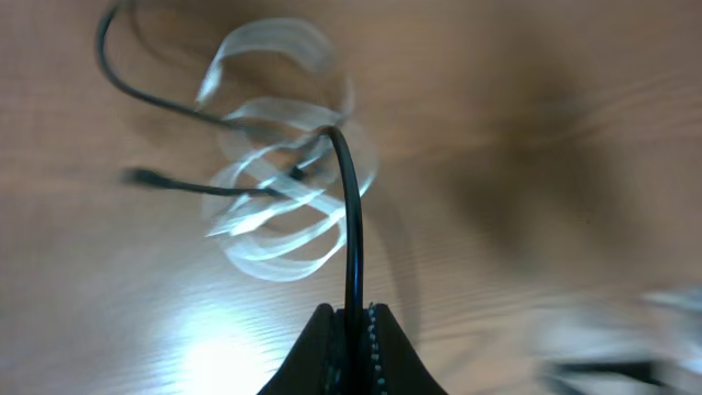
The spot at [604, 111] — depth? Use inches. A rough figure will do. Approximately 15 inches.
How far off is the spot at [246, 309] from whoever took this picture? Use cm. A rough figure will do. It's about 26 centimeters away.
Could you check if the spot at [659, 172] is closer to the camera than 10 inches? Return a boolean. false
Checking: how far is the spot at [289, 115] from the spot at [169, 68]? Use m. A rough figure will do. 0.08 meters
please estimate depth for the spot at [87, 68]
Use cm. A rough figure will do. It's 22 centimeters away.
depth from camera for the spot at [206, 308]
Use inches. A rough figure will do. The depth is 10 inches.
